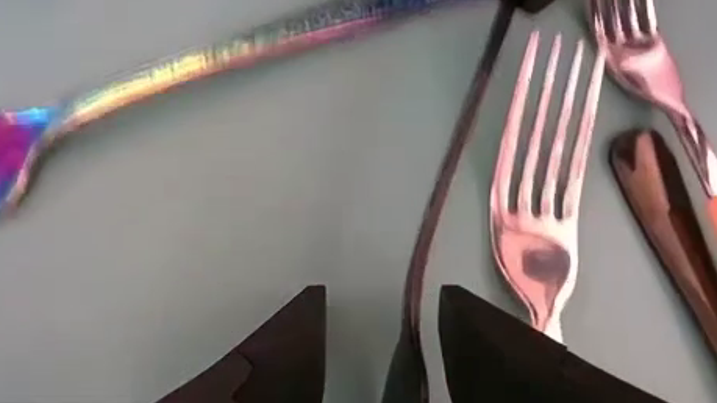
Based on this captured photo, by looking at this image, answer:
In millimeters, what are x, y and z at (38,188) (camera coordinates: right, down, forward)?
(-68, -3, 103)

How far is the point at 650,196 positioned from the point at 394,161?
7.0cm

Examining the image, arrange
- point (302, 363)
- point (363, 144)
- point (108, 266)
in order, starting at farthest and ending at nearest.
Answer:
point (363, 144) → point (108, 266) → point (302, 363)

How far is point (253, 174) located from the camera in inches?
4.53

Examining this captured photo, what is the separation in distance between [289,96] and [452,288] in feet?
0.193

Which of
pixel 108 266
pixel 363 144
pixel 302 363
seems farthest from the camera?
pixel 363 144

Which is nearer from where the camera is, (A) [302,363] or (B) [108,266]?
(A) [302,363]

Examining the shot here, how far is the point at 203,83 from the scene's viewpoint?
118mm

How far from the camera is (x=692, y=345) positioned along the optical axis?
13.0 cm

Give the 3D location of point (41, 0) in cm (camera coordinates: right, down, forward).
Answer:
(-7.3, -4.6, 11.4)

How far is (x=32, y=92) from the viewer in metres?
0.108

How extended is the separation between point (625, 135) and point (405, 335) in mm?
83

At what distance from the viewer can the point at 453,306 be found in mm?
96

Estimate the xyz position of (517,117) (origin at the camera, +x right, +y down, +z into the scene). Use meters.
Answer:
(0.041, -0.022, 0.135)

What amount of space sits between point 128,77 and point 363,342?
8.0cm

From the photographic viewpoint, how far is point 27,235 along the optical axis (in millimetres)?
100

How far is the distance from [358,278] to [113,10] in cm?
8.5

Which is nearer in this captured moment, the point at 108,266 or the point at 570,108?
the point at 108,266

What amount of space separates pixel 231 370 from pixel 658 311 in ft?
0.373

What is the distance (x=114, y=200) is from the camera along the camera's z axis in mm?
106

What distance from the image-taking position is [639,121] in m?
0.145

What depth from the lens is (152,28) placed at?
118mm
